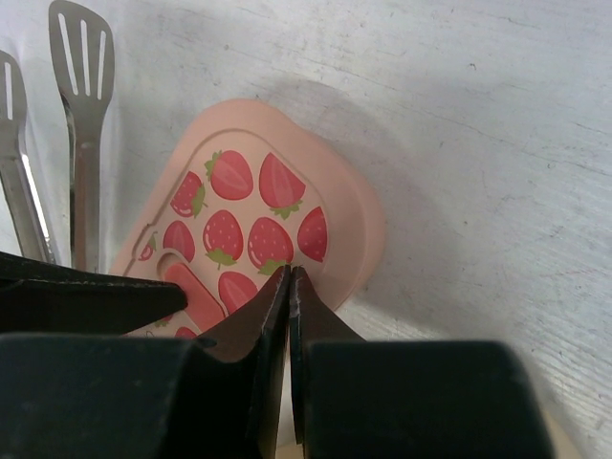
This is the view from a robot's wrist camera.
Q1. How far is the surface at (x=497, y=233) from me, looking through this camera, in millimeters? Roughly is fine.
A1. 167

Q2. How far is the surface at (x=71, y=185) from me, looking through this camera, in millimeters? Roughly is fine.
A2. 243

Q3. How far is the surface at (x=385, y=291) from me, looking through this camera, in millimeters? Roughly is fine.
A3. 191

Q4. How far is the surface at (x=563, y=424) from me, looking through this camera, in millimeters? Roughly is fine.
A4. 163

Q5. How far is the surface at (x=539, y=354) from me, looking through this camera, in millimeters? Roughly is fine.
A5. 165

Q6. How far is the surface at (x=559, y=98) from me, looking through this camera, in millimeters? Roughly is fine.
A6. 152

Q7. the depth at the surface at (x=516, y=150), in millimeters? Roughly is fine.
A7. 160

